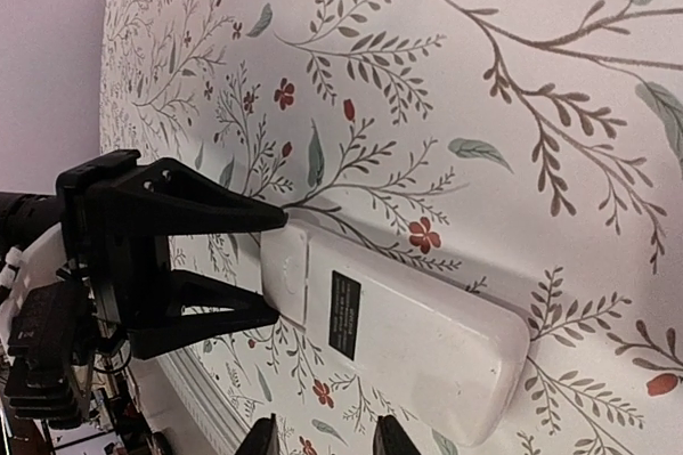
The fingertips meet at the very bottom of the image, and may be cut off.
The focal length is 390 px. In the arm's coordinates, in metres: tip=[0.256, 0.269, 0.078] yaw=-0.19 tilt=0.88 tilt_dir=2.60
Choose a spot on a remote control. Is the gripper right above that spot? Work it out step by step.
Remote control: at (421, 332)
Where the gripper would land: (432, 367)
Gap right in the picture ≈ -0.006 m
Gap up in the picture ≈ 0.011 m
Picture right, in the arm's axes = (cos(yaw), sin(yaw)) = (cos(-0.19), sin(-0.19)) = (0.982, -0.189)
Picture up, in the arm's axes = (-sin(yaw), cos(yaw)) = (0.189, 0.982)
Move = gap right * picture right + gap up * picture up = -0.006 * (0.982, -0.189) + 0.011 * (0.189, 0.982) = (-0.004, 0.012) m
New position = tip + move = (0.256, 0.269) + (-0.004, 0.012) = (0.252, 0.281) m
Length of the move = sqrt((-0.004)^2 + 0.012^2) = 0.013 m
Lined up (within 0.02 m)? 0.013 < 0.02, so yes
